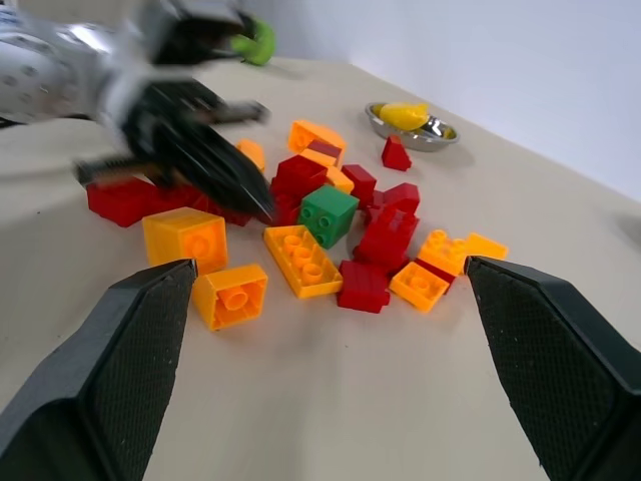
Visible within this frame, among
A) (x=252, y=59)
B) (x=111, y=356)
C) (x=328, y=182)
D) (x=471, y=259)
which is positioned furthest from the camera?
(x=252, y=59)

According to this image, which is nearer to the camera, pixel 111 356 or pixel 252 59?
pixel 111 356

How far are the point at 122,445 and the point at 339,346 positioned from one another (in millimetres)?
177

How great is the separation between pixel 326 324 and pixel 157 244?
110 millimetres

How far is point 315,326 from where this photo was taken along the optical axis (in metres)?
0.239

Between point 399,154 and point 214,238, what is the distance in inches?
11.74

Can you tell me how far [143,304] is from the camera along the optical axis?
7.2 cm

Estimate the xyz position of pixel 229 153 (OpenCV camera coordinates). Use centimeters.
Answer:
(-4.9, -4.9, 22.7)

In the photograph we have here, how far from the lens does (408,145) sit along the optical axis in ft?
1.783

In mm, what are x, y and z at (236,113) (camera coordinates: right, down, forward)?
(-49, -80, 249)

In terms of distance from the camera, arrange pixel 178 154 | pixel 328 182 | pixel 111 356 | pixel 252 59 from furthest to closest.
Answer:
pixel 252 59, pixel 328 182, pixel 178 154, pixel 111 356

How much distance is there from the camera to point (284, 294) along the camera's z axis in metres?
0.253

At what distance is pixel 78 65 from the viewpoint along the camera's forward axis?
0.231m

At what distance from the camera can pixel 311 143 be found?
39.3 cm

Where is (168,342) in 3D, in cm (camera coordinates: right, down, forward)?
(-3.1, 2.2, 8.4)

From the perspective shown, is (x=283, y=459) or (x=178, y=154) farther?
(x=178, y=154)

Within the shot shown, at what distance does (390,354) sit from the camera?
0.236 m

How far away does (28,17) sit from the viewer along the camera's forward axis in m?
0.224

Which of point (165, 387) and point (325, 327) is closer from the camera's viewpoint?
point (165, 387)

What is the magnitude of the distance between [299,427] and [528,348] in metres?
0.137

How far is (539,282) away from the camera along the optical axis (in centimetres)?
7.6

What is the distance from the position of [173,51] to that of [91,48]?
5.4 cm

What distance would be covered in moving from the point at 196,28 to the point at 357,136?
35.1 centimetres
